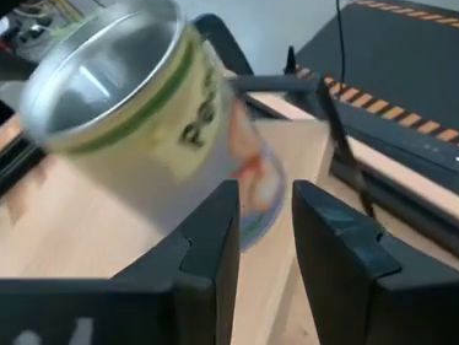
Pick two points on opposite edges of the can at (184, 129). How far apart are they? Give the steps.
True size ≈ 11.5 cm
Opposite edges: (62, 41), (281, 200)
Size in the image = sqrt((281 - 62)^2 + (200 - 41)^2) = 271 px
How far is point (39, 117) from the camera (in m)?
0.13
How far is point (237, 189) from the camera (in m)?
0.10
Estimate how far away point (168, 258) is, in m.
0.06
